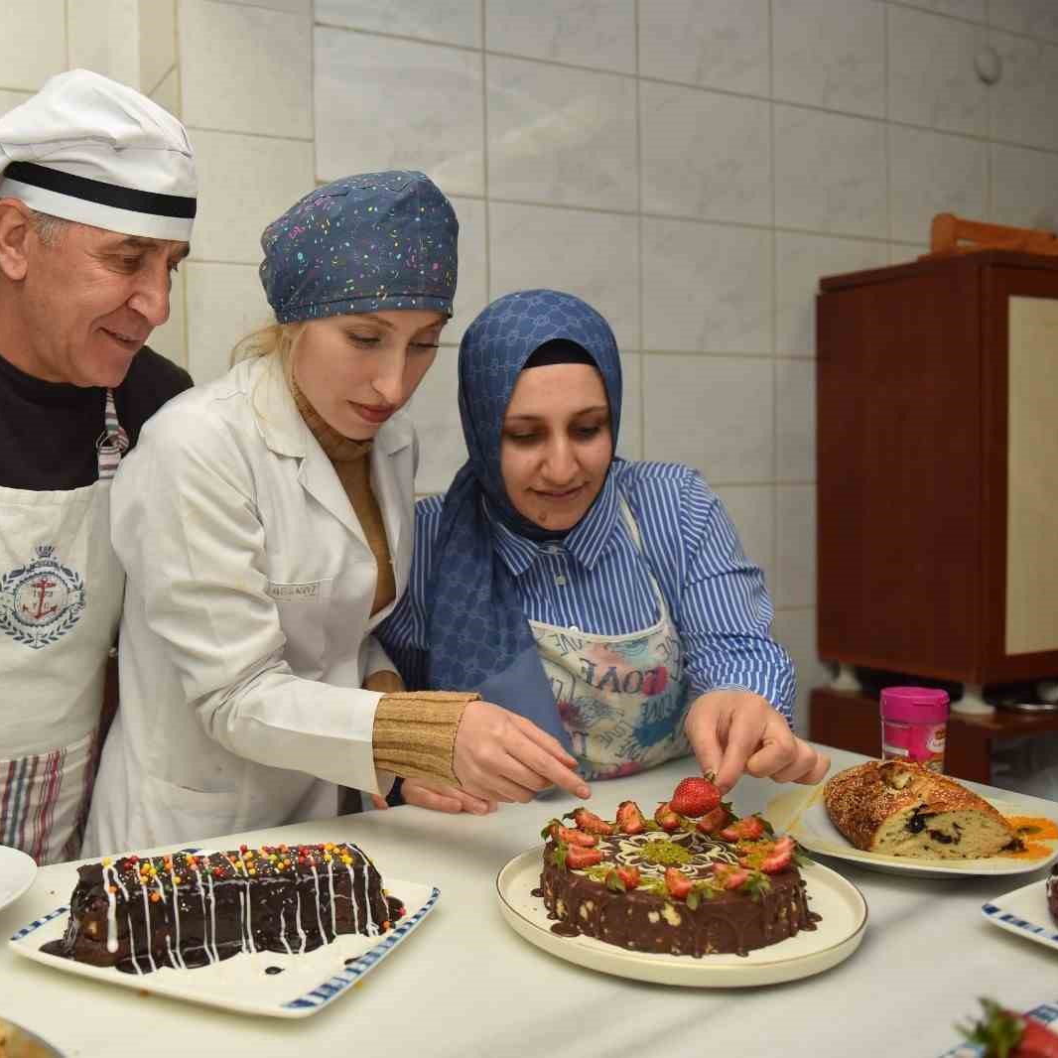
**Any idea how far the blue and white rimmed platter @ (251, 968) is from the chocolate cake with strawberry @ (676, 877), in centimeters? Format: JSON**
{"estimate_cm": 33}

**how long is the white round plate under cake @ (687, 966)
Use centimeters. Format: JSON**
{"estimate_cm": 27}

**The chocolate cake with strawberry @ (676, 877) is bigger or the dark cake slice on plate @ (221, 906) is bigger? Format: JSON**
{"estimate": "dark cake slice on plate"}

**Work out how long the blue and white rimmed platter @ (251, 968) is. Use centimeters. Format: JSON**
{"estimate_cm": 30}

